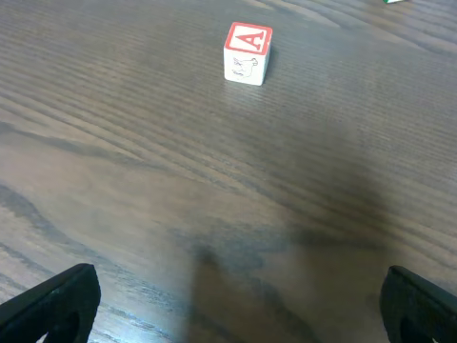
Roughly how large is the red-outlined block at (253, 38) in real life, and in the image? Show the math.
Real span ≈ 3.0 cm
Edges: (228, 34), (270, 42)
Span in pixels = √((270 - 228)² + (42 - 34)²) = 43 px
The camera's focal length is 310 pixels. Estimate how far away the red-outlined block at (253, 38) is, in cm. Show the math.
Distance = focal length × real span / span in pixels = 310 × 3.0 / 43 = 21.6 cm
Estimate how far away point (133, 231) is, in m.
0.19
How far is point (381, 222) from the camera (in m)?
0.19
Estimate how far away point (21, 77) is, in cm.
23.9
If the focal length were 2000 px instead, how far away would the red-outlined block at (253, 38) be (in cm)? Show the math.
Distance = focal length × real span / span in pixels = 2000 × 3.0 / 43 = 139.5 cm
